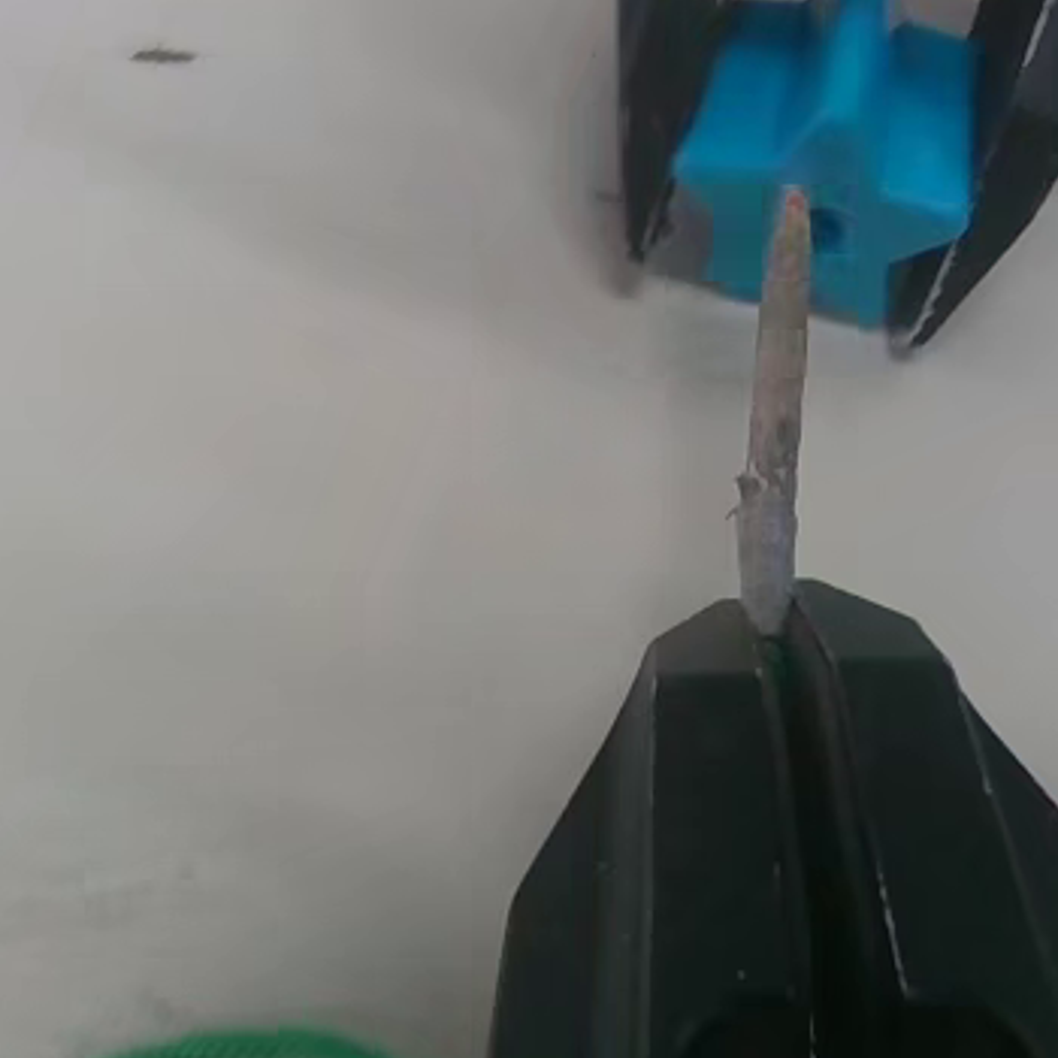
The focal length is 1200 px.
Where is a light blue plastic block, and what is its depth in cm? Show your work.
Pixel: (841, 101)
Endpoints: (709, 81), (967, 185)
Span in pixels = sqrt((967 - 709)^2 + (185 - 81)^2) = 278 px
Actual span: about 3.2 cm
Distance from the camera = focal length * actual span / span in pixels = 1200 * 3.2 / 278 = 13.8 cm
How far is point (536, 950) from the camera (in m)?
0.064
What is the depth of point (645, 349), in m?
0.144
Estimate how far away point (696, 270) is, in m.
0.151
